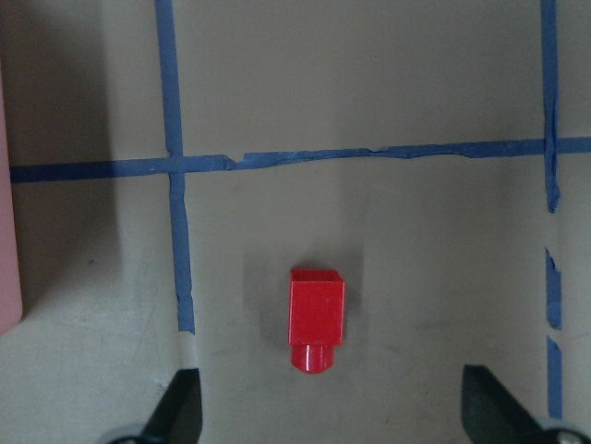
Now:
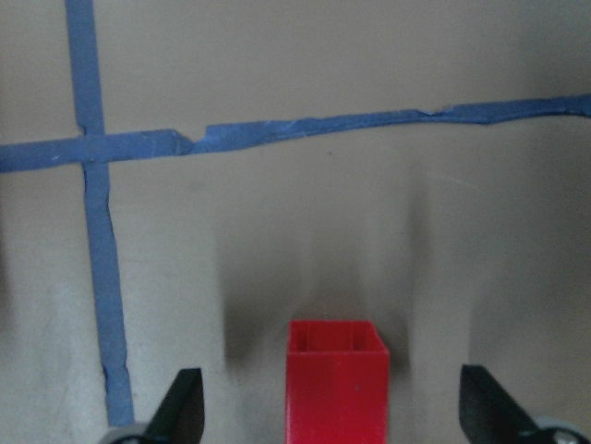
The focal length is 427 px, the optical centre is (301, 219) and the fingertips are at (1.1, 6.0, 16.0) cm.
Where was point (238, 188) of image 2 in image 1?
[261, 190]
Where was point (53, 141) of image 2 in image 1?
[151, 159]
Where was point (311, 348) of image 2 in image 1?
[303, 280]
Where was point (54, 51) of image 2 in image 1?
[154, 104]
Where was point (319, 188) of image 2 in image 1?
[309, 192]
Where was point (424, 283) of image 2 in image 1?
[369, 248]
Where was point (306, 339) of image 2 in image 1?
[299, 278]
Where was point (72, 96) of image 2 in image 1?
[164, 132]
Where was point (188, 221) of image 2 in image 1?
[231, 209]
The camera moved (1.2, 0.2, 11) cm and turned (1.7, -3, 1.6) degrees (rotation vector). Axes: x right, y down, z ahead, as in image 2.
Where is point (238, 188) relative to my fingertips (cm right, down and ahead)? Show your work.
Same point in image 1: (261, 190)
Lens distortion: small
Corrected for the turn = (261, 190) rotated by (-1.7, 3, -1.6) degrees = (283, 204)
Shift in x = 283 - 238 = 45 px
Pixels from centre = 283 - 301 = -18 px
Depth = (focal length * move right - pixels from centre * move ahead) / shift = (427 * 1.2 - (-18) * 11) / 45 = (512.4 - (-198)) / 45 = 710.4 / 45 = 15.8 cm
Right of the camera = (x - centre x) * depth / focal length = (238 - 301) * 15.8 / 427 = -2.3 cm
Down from the camera = (y - centre y) * depth / focal length = (188 - 219) * 15.8 / 427 = -1.1 cm
Offset = (right, down, depth) - fingertips = (-2.3, -1.1, 15.8) - (1.1, 6.0, 16.0) = (-3.4, -7.1, -0.2) cm
If I closed now, would that point be between the fingertips? no
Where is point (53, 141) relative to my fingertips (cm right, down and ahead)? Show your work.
Same point in image 1: (151, 159)
Lens distortion: small
Corrected for the turn = (151, 159) rotated by (-1.7, 3, -1.6) degrees = (175, 177)
Shift in x = 175 - 53 = 122 px
Pixels from centre = 175 - 301 = -126 px
Depth = (focal length * move right - pixels from centre * move ahead) / shift = (427 * 1.2 - (-126) * 11) / 122 = (512.4 - (-1386)) / 122 = 1898.4 / 122 = 15.6 cm
Right of the camera = (x - centre x) * depth / focal length = (53 - 301) * 15.6 / 427 = -9.1 cm
Down from the camera = (y - centre y) * depth / focal length = (141 - 219) * 15.6 / 427 = -2.8 cm
Offset = (right, down, depth) - fingertips = (-9.1, -2.8, 15.6) - (1.1, 6.0, 16.0) = (-10.2, -8.8, -0.4) cm
If I closed now, would that point be between the fingertips? no
